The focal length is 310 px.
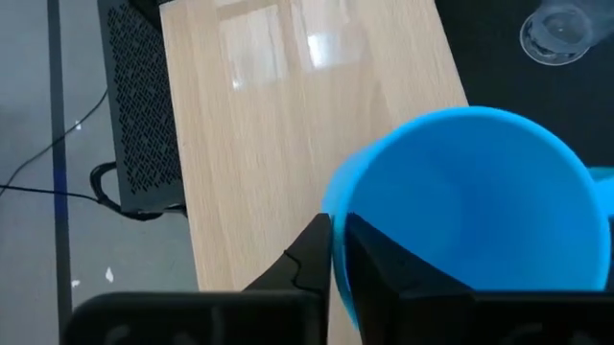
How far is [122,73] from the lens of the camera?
0.727 m

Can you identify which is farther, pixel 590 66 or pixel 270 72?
pixel 590 66

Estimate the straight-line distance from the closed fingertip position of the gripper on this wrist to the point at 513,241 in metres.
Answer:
0.072

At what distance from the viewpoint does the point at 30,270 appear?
1322 mm

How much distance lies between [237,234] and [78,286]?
57.38 inches

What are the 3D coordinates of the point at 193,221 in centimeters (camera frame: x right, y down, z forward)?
(-7.7, 3.1, 20.5)

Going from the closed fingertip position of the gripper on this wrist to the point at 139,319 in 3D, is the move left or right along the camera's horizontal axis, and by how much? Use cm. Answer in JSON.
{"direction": "left", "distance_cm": 3.0}

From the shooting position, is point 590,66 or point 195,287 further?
point 195,287

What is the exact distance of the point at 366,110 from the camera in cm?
20.6

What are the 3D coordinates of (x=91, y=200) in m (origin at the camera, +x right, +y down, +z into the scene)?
(-0.930, 0.108, 1.313)

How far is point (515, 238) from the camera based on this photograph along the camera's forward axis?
0.397 ft

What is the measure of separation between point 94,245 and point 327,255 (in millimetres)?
1526

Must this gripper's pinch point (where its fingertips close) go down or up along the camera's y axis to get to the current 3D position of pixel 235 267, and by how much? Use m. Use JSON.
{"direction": "down", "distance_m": 0.040}

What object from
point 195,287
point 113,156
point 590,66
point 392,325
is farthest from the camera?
point 113,156

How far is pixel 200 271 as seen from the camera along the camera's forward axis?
19.9 cm

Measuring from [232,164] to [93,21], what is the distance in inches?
68.31

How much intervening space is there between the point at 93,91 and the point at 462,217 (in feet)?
5.518

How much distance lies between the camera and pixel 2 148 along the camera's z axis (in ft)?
4.747

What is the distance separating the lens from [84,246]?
1286 millimetres

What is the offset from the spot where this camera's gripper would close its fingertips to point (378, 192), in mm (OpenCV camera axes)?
(22, -11, 34)

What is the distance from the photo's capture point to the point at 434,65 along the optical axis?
202 millimetres

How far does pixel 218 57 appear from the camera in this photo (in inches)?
8.94

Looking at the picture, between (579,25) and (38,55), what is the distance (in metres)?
2.021

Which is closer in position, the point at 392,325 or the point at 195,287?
the point at 392,325

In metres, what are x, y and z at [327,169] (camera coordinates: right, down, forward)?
(0.012, -0.004, 0.200)

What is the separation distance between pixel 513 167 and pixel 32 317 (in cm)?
180.3

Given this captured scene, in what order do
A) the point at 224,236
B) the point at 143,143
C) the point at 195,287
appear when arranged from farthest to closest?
1. the point at 195,287
2. the point at 143,143
3. the point at 224,236
